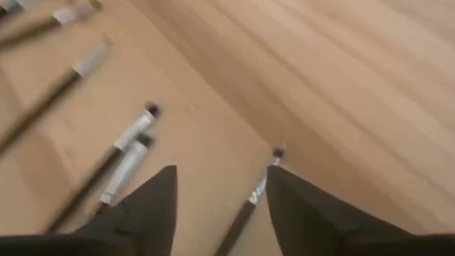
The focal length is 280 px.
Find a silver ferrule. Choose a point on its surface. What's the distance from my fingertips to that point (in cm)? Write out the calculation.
Where the fingertips would meet: at (225, 177), depth ~ 10.9 cm
Silver ferrule: at (131, 162), depth ~ 17.4 cm
Ahead = object depth - fingertip depth = 17.4 - 10.9 = 6.5 cm
Right of the fingertips ~ -5.1 cm
Down from the fingertips ~ 0.2 cm
Total distance = sqrt(ahead**2 + right**2 + down**2) = sqrt(6.5**2 + (-5.1)**2 + 0.2**2) = 8.3 cm
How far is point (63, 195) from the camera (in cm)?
16.9
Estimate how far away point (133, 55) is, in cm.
20.9
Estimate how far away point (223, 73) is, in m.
0.20
